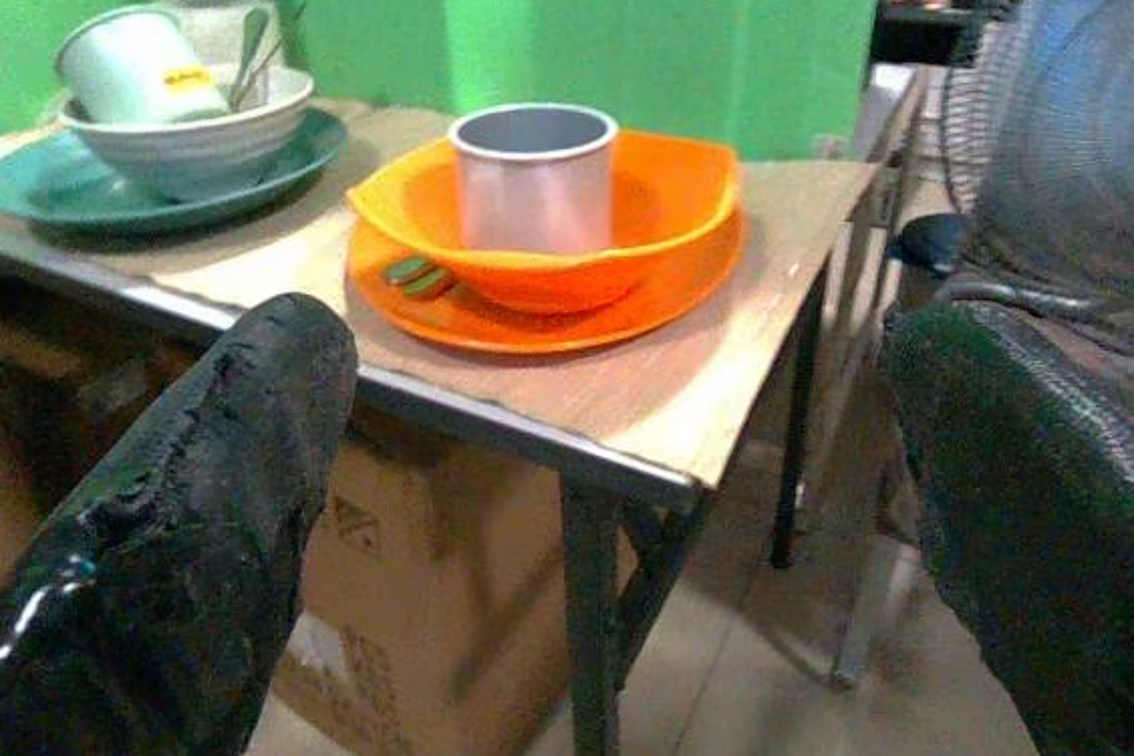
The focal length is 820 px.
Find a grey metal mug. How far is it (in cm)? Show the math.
Position in the image: (534, 172)
Endpoints: (458, 178), (611, 178)
Apparent size = 611 - 458 = 153 px
Actual size ~ 7.3 cm
Depth = focal length * actual size / apparent size = 820 * 7.3 / 153 = 39.1 cm
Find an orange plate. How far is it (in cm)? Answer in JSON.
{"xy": [524, 323], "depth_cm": 37.0}
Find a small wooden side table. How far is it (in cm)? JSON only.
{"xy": [728, 380], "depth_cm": 35.0}
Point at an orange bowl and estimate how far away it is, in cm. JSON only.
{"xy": [667, 206], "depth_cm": 43.4}
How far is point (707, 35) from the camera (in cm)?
54.6
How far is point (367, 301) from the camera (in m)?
0.411
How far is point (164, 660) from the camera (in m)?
0.062
